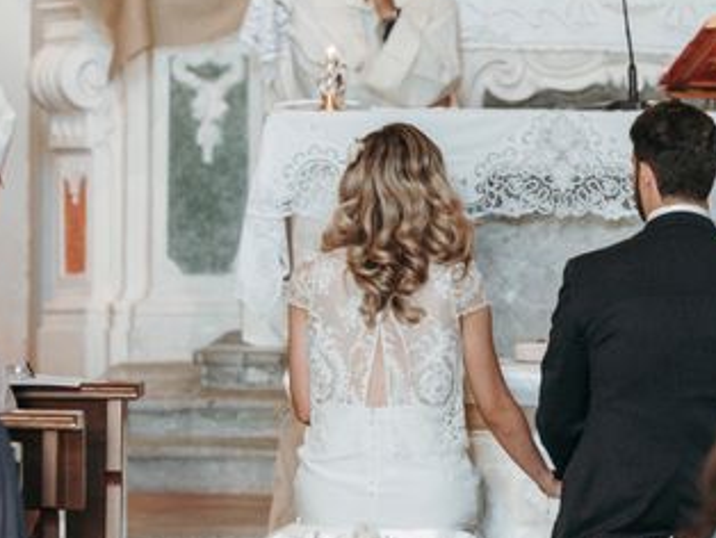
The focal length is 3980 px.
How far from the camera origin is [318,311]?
9025 millimetres

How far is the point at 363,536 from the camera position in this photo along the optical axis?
348 inches

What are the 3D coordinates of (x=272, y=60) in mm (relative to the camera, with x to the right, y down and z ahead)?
(-284, -694, 13252)

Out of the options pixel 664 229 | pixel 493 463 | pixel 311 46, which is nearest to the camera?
pixel 664 229

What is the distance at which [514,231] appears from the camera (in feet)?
36.8

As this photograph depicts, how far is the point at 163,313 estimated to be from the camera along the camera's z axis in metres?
14.6

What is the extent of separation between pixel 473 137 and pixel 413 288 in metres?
1.94

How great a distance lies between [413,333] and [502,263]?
90.3 inches

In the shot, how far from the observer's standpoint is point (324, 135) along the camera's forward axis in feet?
35.2

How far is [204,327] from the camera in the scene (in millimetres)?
14573

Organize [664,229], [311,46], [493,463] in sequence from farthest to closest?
[311,46]
[493,463]
[664,229]

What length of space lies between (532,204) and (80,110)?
4129 mm

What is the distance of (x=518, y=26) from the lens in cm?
1353

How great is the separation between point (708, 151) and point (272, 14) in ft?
16.0

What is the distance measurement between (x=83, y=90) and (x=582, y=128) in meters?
4.05

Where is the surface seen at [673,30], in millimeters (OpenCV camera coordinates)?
(1081, -816, 13667)

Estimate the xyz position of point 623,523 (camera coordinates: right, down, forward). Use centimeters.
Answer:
(57, 55, 862)

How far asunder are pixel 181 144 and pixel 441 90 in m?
1.96

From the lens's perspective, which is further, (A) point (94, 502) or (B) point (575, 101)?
(B) point (575, 101)

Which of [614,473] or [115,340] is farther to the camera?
[115,340]

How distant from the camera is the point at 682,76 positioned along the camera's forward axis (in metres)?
11.3

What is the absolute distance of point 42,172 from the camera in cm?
1499

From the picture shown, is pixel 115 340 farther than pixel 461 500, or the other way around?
pixel 115 340
